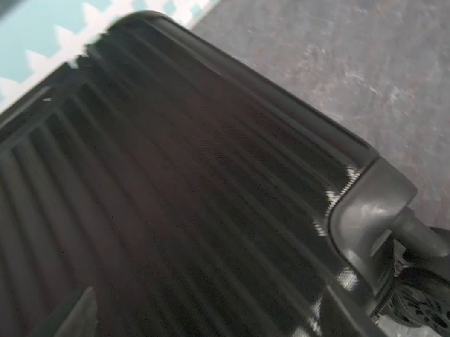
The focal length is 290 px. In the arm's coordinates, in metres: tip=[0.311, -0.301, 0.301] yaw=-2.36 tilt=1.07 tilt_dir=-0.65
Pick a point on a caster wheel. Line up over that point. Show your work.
Caster wheel: at (435, 303)
Going straight down, the gripper lands at: (237, 319)
Gap right in the image ~ 0.112 m
Gap up in the image ~ 0.007 m
Image right, in the arm's axes = (cos(yaw), sin(yaw)) = (cos(-2.36), sin(-2.36)) = (-0.710, -0.704)
Image up, in the arm's axes = (-sin(yaw), cos(yaw)) = (0.704, -0.710)
Move = gap right * image right + gap up * image up = 0.112 * (-0.710, -0.704) + 0.007 * (0.704, -0.710) = (-0.075, -0.084) m
Target = tip + move = (0.311, -0.301) + (-0.075, -0.084) = (0.236, -0.385) m
Distance to move = sqrt((-0.075)**2 + (-0.084)**2) = 0.113 m
Already lined up (within 0.02 m)? 0.113 >= 0.02, so no
